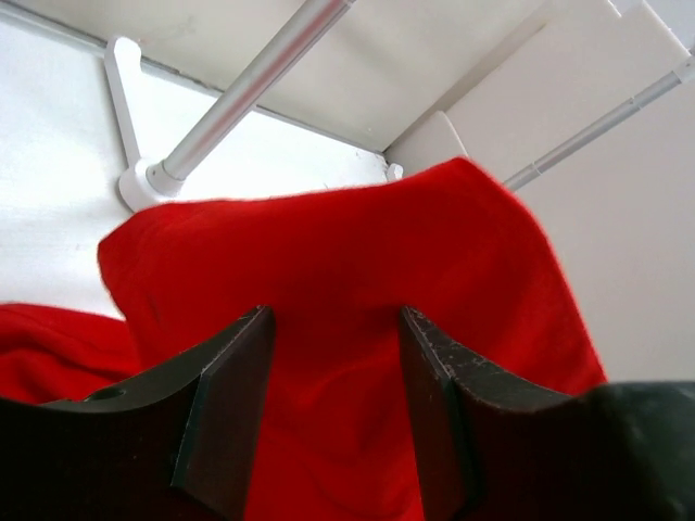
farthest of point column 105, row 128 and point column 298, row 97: Point column 298, row 97
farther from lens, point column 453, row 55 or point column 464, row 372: Point column 453, row 55
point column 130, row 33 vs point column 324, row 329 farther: Point column 130, row 33
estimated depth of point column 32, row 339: 26.8 cm
